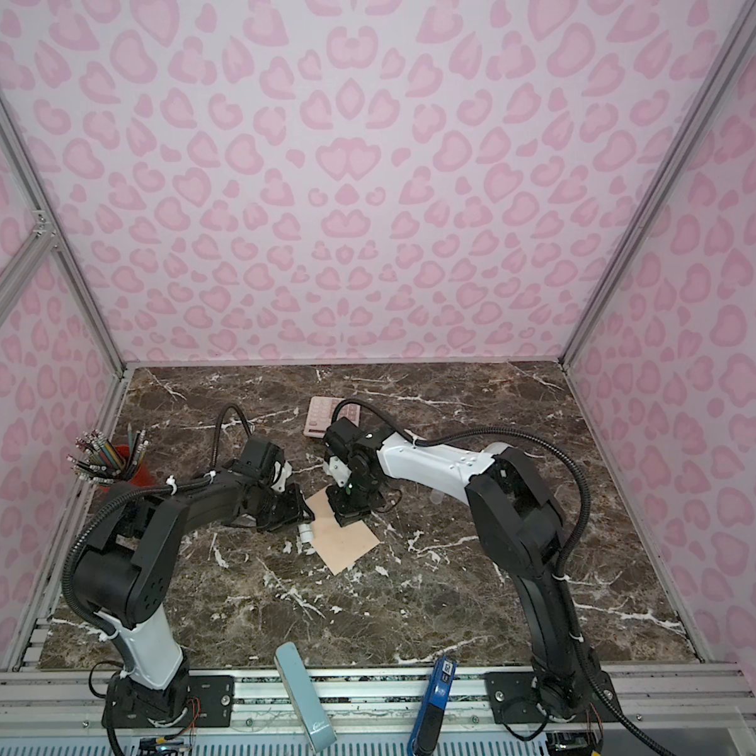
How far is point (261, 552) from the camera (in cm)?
91.2
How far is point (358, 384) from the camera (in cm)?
118.4
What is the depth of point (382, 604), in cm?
84.8
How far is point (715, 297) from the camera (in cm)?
82.2
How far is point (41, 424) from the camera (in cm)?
96.6
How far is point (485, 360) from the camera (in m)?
1.255
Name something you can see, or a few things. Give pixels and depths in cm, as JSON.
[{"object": "blue utility knife", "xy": [430, 712], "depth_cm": 73.8}, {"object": "aluminium base rail", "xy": [696, 708], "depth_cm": 74.5}, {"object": "coloured pencils bundle", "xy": [94, 458], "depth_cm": 85.7}]
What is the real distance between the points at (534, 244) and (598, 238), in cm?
13.0
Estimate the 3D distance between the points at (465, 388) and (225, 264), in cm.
65.0
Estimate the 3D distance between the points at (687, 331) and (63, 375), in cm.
126.7
